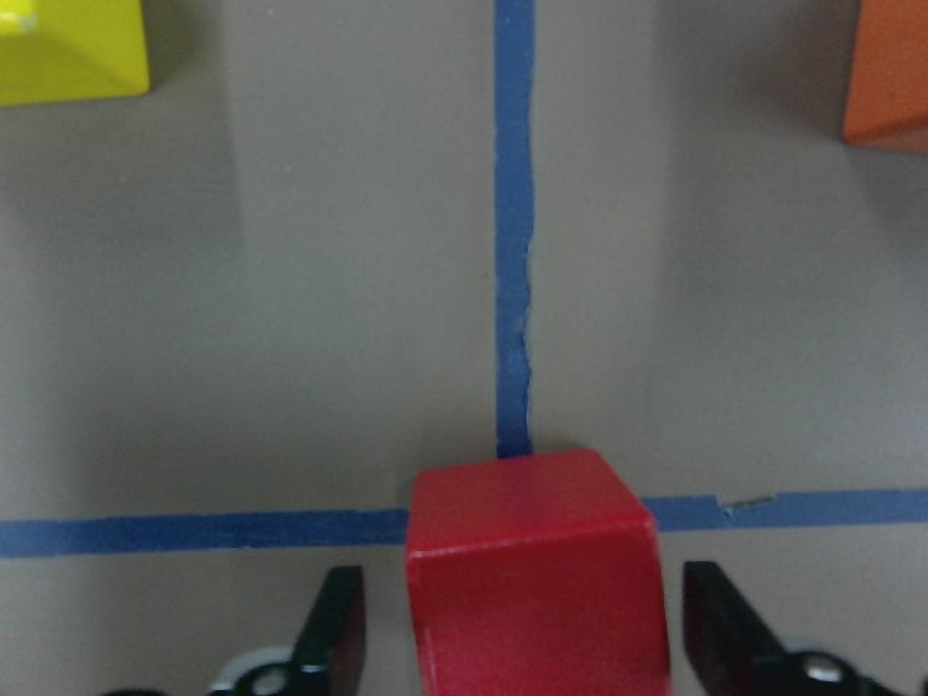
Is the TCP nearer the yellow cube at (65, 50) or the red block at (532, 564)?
The red block
